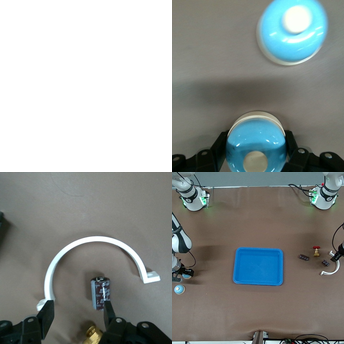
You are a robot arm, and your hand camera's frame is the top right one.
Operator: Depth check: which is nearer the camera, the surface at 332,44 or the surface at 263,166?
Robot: surface at 263,166
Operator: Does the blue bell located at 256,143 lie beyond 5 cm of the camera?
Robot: yes
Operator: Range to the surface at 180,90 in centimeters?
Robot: 15.6
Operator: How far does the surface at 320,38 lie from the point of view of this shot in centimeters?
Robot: 11.3
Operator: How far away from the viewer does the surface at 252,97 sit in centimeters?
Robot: 15.0
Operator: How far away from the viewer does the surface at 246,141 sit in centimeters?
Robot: 11.8
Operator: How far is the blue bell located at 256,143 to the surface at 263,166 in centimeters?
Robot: 2.0
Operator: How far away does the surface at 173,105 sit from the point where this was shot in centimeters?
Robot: 15.8
